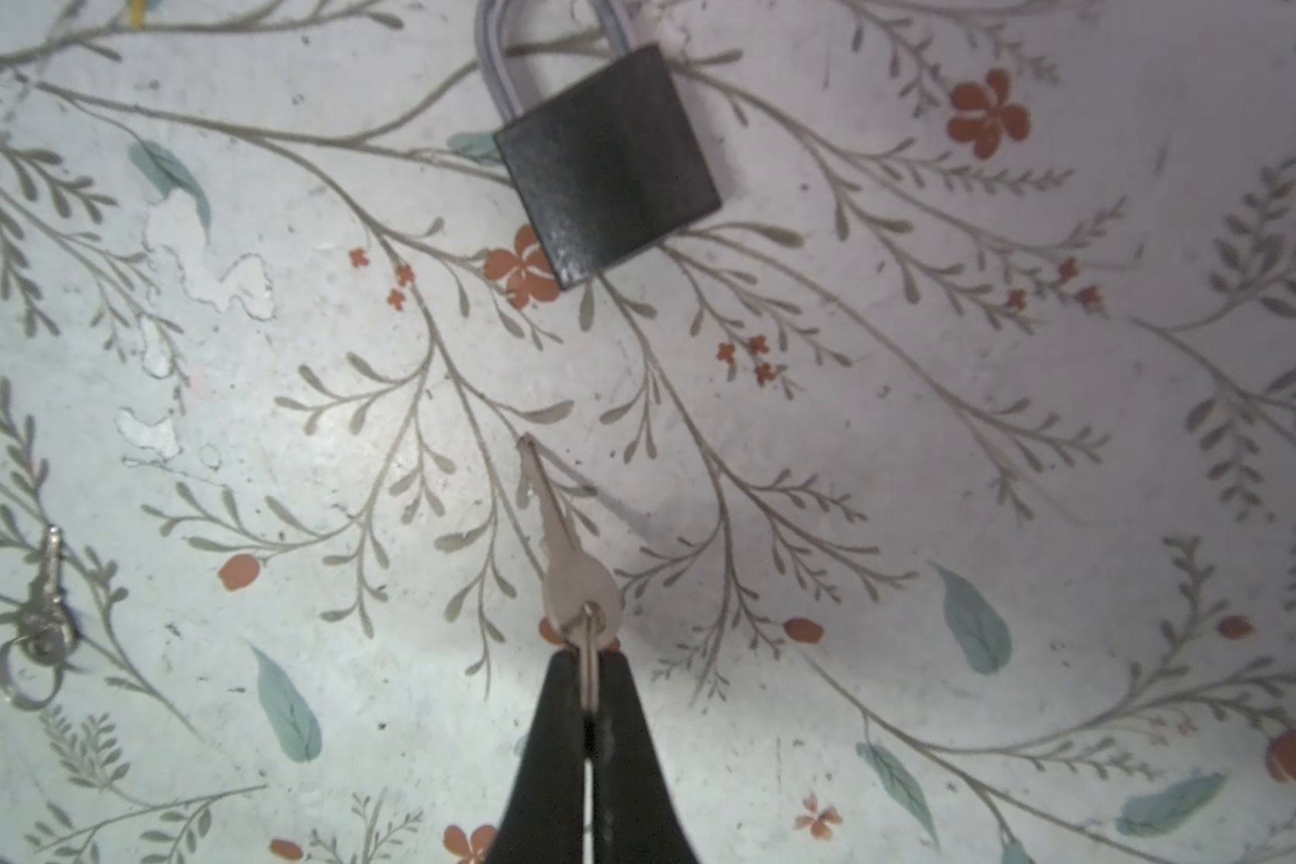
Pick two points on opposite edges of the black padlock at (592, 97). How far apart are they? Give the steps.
Real size ≈ 3.1 cm
Opposite edges: (495, 139), (666, 67)
Size in the image = sqrt((666 - 495)^2 + (139 - 67)^2) = 186 px
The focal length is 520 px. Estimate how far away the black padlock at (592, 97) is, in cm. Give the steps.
Depth = focal length * real size / size in the image = 520 * 3.1 / 186 = 8.7 cm
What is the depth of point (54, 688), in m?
0.12
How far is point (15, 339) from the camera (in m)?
0.11
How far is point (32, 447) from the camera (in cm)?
11.6
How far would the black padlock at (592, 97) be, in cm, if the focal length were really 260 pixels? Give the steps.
Depth = focal length * real size / size in the image = 260 * 3.1 / 186 = 4.3 cm
